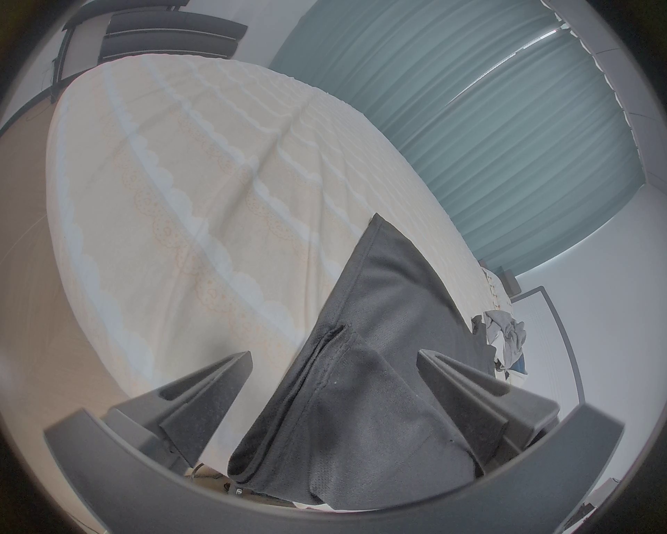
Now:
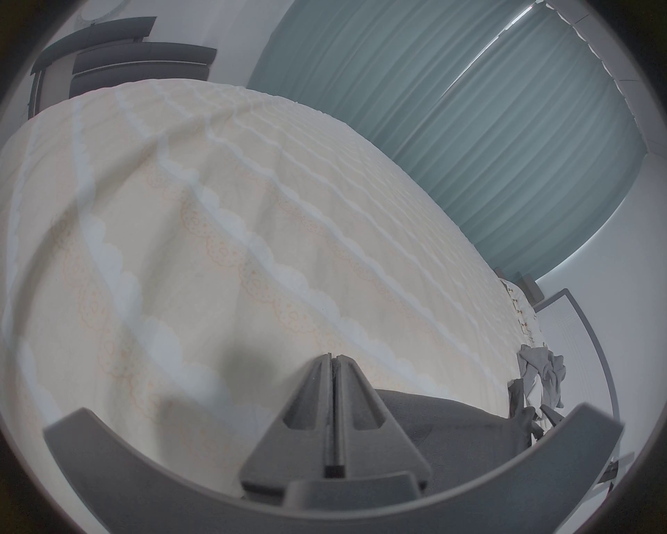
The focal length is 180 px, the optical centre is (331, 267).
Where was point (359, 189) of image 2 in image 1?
[378, 170]
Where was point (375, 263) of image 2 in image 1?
[388, 206]
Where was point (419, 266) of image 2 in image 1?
[411, 218]
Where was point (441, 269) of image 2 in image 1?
[425, 227]
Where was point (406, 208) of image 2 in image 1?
[406, 189]
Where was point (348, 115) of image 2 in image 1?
[364, 106]
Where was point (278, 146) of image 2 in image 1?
[335, 137]
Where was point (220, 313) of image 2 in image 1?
[342, 198]
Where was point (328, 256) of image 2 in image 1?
[369, 195]
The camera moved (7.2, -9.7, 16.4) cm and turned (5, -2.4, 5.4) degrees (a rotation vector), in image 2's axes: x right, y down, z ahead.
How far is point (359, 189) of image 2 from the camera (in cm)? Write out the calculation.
Same point in image 1: (378, 170)
Lens distortion: too large to triangulate
Estimated depth ≈ 27.6 cm
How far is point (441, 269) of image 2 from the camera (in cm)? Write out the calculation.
Same point in image 1: (425, 227)
Lens distortion: too large to triangulate
Estimated depth ≈ 28.9 cm
